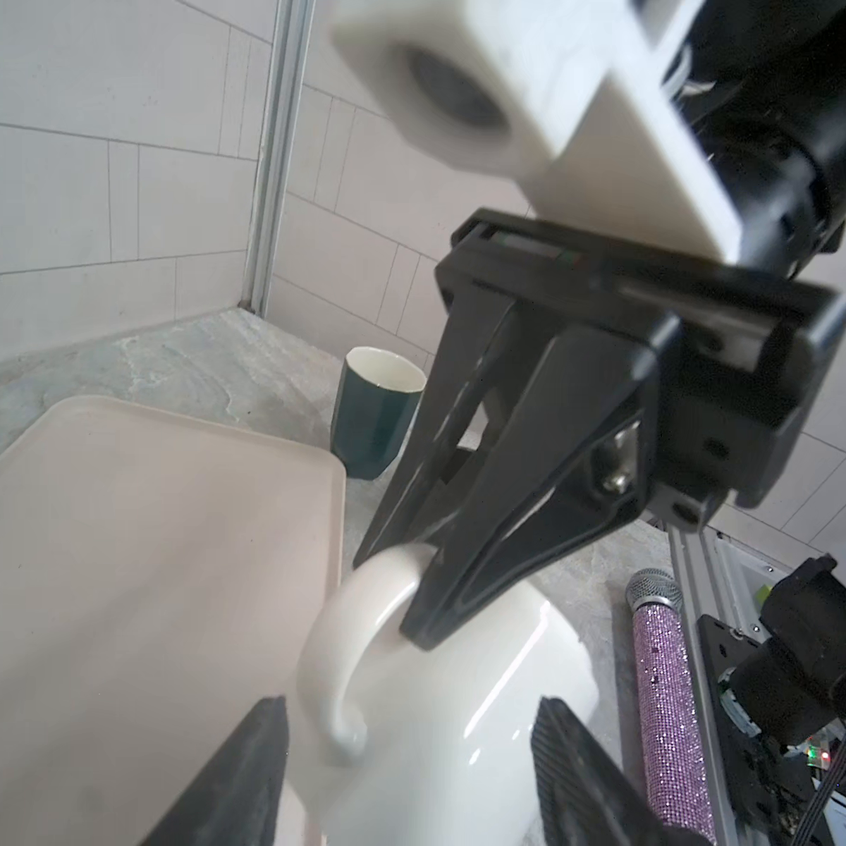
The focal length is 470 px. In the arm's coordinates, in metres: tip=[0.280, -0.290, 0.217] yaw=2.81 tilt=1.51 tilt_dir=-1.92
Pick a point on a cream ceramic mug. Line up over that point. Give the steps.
Cream ceramic mug: pixel (410, 768)
Where the gripper would land: below the image
Offset right in the image ≈ 0.009 m
Offset up in the image ≈ 0.006 m
Image right, in the arm's axes = (cos(yaw), sin(yaw)) = (cos(2.81), sin(2.81)) = (-0.946, 0.326)
Image up, in the arm's axes = (-sin(yaw), cos(yaw)) = (-0.326, -0.946)
Move = offset right × image right + offset up × image up = 0.009 × (-0.946, 0.326) + 0.006 × (-0.326, -0.946) = (-0.010, -0.003) m
Goal = tip + move = (0.280, -0.290) + (-0.010, -0.003) = (0.270, -0.293) m
Distance to move = √((-0.010)² + (-0.003)²) = 0.010 m
Lined up before the move (within 0.02 m)? 0.010 < 0.02, so yes
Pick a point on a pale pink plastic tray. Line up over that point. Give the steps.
Pale pink plastic tray: pixel (20, 691)
Where the gripper would land: below the image
Offset right in the image ≈ -0.161 m
Offset up in the image ≈ 0.100 m
Image right, in the arm's axes = (cos(yaw), sin(yaw)) = (cos(2.81), sin(2.81)) = (-0.946, 0.326)
Image up, in the arm's axes = (-sin(yaw), cos(yaw)) = (-0.326, -0.946)
Move = offset right × image right + offset up × image up = -0.161 × (-0.946, 0.326) + 0.100 × (-0.326, -0.946) = (0.120, -0.147) m
Goal = tip + move = (0.280, -0.290) + (0.120, -0.147) = (0.400, -0.437) m
Distance to move = √(0.120² + (-0.147)²) = 0.190 m
Lined up before the move (within 0.02 m)? 0.190 ≥ 0.02, so no
